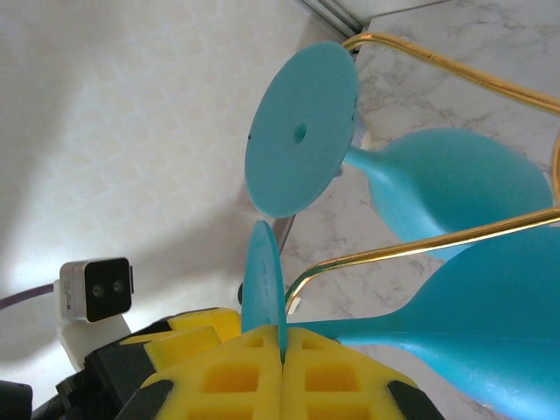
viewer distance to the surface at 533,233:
0.123 m
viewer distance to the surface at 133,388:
0.193 m
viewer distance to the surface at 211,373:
0.070 m
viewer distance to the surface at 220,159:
0.645 m
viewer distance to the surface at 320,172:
0.126 m
